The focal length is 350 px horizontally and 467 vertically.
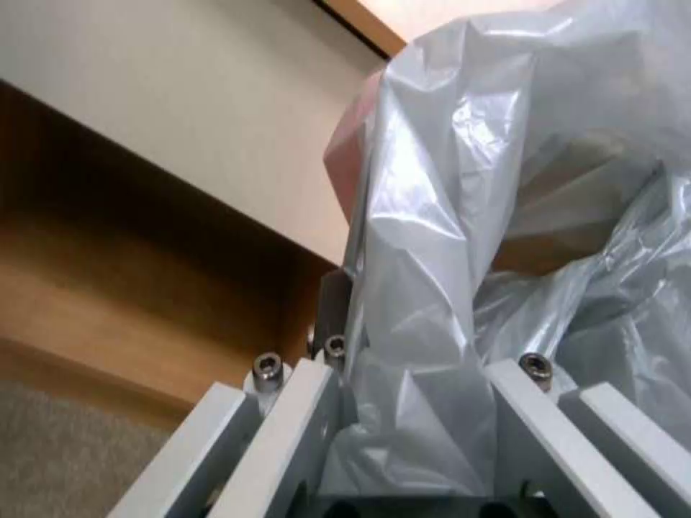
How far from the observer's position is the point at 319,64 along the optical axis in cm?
23.9

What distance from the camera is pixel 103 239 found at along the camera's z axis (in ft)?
1.512

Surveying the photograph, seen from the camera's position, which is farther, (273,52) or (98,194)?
(98,194)

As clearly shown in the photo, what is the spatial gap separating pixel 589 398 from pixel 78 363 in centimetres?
43.9

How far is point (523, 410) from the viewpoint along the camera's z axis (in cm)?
7.8

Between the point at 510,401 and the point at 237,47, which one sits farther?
the point at 237,47

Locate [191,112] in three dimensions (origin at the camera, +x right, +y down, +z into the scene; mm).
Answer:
(-110, -78, 248)

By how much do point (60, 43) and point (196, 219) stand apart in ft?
1.215

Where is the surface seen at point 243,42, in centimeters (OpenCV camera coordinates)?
(-6.8, -10.8, 23.1)

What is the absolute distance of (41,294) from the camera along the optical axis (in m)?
0.378

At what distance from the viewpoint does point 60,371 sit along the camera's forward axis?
1.202 feet

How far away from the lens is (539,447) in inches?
2.80

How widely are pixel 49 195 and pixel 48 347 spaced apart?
0.188 metres

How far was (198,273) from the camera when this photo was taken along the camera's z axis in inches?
20.36

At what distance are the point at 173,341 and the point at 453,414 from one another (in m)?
0.424

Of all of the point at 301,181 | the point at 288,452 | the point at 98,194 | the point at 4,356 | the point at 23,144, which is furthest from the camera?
the point at 98,194

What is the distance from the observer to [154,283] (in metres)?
0.464

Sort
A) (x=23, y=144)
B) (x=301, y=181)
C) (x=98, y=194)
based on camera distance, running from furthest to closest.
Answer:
(x=98, y=194) > (x=23, y=144) > (x=301, y=181)

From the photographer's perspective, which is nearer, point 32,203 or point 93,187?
point 32,203

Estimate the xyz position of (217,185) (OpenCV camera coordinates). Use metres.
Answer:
(-0.100, -0.043, 0.272)

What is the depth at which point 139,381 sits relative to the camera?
1.249 feet

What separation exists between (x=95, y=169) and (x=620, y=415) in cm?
64.3

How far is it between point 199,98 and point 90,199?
0.353 metres
